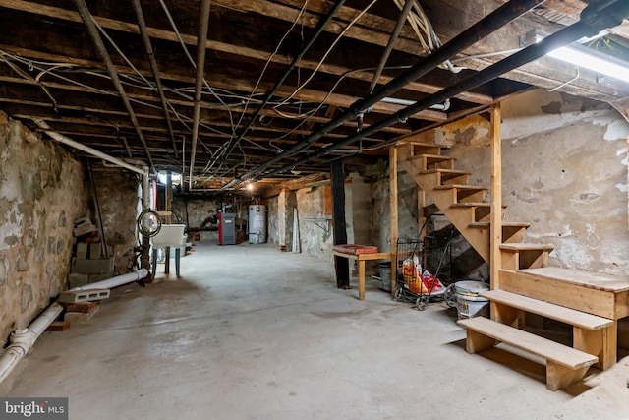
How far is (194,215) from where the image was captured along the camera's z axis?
40.6 feet

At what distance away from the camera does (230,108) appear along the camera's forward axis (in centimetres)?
232

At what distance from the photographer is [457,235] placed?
3.66m

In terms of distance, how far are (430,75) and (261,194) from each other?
1001 cm

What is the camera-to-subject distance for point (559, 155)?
2.58 m

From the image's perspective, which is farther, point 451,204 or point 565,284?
point 451,204

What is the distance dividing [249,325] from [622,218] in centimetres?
316

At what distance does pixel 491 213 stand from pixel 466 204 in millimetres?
236

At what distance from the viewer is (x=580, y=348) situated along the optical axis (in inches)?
74.2

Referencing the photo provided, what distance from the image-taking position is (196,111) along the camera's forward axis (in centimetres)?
211

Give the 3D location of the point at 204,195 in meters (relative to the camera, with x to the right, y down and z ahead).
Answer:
(-4.52, -0.61, 12.23)

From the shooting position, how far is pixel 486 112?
9.46 ft

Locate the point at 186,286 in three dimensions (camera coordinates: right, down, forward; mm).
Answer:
(-1918, 1146, 4438)

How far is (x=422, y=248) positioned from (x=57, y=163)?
14.4ft

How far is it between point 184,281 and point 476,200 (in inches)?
171

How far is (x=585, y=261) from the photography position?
246 cm

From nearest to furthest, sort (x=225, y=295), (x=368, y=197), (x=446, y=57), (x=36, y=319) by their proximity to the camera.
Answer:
1. (x=446, y=57)
2. (x=36, y=319)
3. (x=225, y=295)
4. (x=368, y=197)

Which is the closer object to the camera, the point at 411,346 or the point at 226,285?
the point at 411,346

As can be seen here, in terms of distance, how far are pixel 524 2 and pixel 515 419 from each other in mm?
1849

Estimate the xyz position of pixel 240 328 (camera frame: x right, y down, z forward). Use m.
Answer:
(-0.69, 1.09, 2.75)

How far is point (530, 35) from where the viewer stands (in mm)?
1587

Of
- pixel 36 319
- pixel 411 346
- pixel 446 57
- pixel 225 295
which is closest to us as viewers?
pixel 446 57
